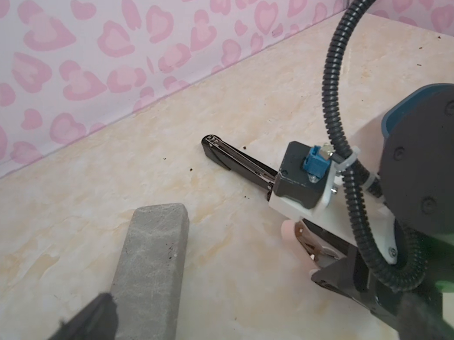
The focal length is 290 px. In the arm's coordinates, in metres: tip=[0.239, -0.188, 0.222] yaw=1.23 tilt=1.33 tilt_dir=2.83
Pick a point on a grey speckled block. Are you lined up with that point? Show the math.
Grey speckled block: pixel (150, 289)
Going straight down, the gripper lands: below the image
Gap right in the image ~ -0.123 m
Gap up in the image ~ 0.096 m
Image right, in the arm's axes = (cos(yaw), sin(yaw)) = (cos(1.23), sin(1.23)) = (0.334, 0.942)
Image up, in the arm's axes = (-sin(yaw), cos(yaw)) = (-0.942, 0.334)
Move = gap right * image right + gap up * image up = -0.123 * (0.334, 0.942) + 0.096 * (-0.942, 0.334) = (-0.132, -0.084) m
Target = tip + move = (0.239, -0.188) + (-0.132, -0.084) = (0.107, -0.272) m
Distance to move = sqrt((-0.132)**2 + (-0.084)**2) = 0.156 m
Lined up (within 0.02 m)? 0.156 >= 0.02, so no
